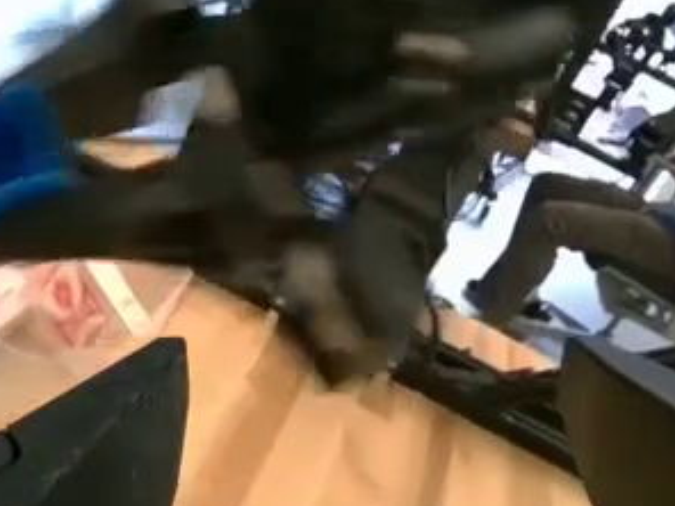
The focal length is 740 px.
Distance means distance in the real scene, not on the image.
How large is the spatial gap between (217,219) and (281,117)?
0.036m

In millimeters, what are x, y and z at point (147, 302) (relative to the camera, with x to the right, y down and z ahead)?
(-134, 34, 514)

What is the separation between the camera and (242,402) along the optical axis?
0.548 metres

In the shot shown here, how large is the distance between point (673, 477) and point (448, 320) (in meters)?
0.712

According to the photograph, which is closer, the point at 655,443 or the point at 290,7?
the point at 655,443

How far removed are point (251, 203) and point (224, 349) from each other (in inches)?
16.23

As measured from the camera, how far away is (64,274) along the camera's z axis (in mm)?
479

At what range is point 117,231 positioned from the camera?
0.200 m

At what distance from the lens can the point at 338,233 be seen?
20.2 centimetres

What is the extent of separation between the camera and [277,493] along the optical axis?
1.596 ft

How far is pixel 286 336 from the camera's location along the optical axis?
64.4 cm

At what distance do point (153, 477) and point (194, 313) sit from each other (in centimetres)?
53.5

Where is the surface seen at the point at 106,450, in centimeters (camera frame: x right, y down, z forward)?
(-2.3, 2.0, 7.3)

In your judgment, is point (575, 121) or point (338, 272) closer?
point (338, 272)

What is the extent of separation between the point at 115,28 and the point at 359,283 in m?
0.104

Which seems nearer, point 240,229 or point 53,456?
point 53,456

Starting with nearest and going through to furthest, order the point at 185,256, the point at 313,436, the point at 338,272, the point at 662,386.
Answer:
the point at 662,386 < the point at 338,272 < the point at 185,256 < the point at 313,436

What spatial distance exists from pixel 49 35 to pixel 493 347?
10.834 feet

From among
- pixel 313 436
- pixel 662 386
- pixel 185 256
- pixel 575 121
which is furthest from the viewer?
pixel 575 121

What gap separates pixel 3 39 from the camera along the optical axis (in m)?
3.161

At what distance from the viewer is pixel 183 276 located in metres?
0.513

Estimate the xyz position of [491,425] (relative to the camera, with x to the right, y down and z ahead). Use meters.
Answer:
(0.134, 0.151, 0.652)

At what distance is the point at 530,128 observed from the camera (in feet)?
6.022
